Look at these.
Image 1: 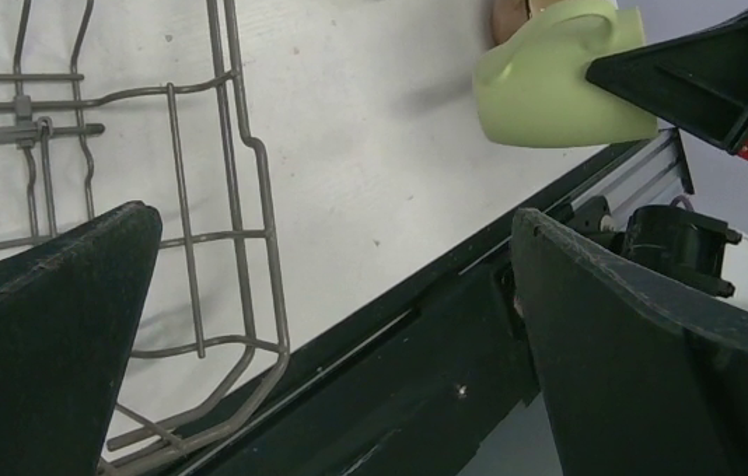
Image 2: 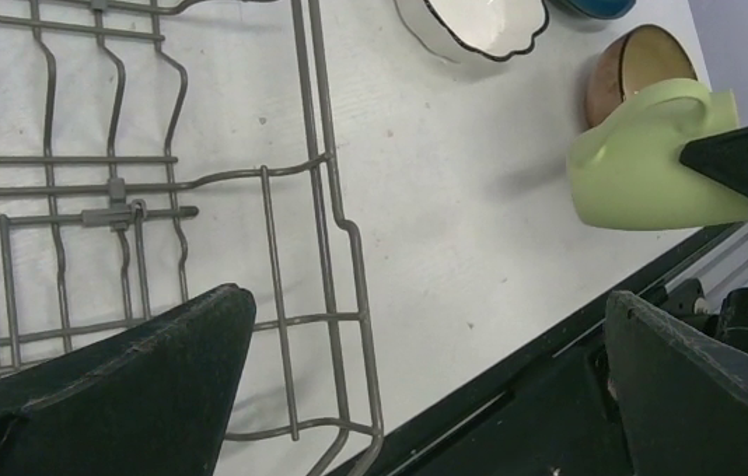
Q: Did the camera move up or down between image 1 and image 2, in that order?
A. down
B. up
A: B
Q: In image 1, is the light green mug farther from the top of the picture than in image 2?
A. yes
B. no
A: B
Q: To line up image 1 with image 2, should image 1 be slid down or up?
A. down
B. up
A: A
